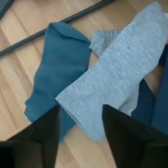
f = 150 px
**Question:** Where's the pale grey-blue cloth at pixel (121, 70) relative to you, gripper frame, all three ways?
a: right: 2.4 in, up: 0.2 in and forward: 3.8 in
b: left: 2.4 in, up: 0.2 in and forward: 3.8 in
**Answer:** a: right: 2.4 in, up: 0.2 in and forward: 3.8 in

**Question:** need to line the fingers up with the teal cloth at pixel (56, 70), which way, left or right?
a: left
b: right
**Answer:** a: left

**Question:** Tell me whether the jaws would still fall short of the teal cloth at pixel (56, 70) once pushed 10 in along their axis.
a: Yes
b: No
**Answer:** b: No

